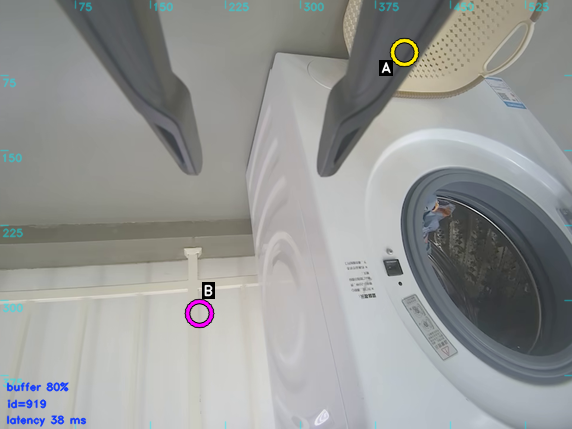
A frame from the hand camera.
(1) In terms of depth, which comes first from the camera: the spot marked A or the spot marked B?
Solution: spot marked A
